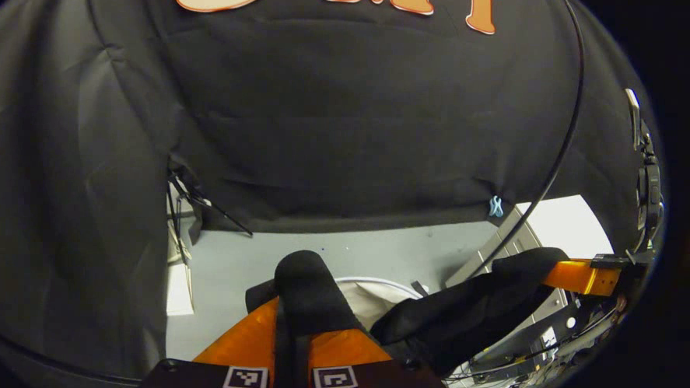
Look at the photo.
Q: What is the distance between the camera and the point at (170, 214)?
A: About 986 mm
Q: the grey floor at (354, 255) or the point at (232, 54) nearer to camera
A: The point at (232, 54)
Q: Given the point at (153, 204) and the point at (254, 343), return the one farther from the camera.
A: The point at (153, 204)
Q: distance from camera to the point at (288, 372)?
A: About 68 mm
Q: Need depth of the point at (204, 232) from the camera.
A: About 1153 mm
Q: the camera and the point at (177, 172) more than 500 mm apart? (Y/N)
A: Y
